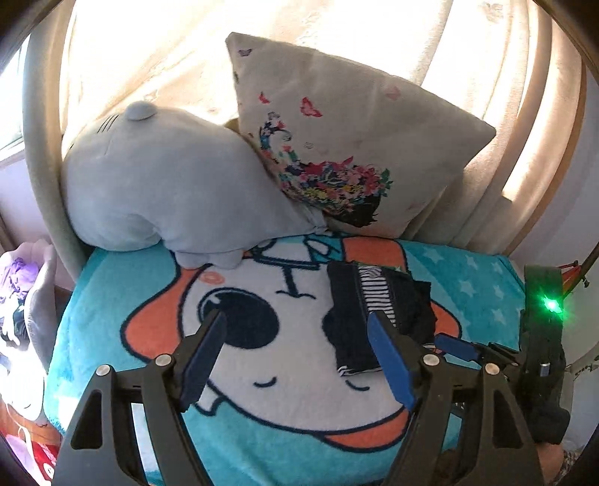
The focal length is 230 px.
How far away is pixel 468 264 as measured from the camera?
1.529 ft

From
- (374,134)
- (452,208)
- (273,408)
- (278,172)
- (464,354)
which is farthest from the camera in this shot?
(452,208)

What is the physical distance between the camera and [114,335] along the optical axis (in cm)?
21.2

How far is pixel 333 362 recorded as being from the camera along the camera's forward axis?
263 millimetres

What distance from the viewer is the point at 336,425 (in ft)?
0.674

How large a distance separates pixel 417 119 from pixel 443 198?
262 mm

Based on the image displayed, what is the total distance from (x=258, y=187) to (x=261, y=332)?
19.2 cm

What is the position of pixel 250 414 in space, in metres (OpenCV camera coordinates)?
(-0.052, 0.178, 0.200)

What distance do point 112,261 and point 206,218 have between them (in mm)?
193

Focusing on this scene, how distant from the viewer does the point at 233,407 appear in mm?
202

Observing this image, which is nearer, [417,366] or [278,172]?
[417,366]

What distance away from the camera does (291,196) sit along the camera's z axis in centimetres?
35.4

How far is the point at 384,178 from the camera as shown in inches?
11.10

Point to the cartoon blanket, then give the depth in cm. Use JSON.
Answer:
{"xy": [112, 299], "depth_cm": 24.5}

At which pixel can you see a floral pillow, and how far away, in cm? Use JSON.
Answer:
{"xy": [337, 150], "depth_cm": 25.6}

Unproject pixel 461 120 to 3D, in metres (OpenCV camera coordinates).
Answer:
(0.211, -0.169, 0.206)

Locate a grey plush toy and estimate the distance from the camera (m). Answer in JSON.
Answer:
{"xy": [161, 194], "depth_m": 0.244}

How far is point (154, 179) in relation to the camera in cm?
23.3

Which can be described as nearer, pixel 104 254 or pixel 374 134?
pixel 374 134
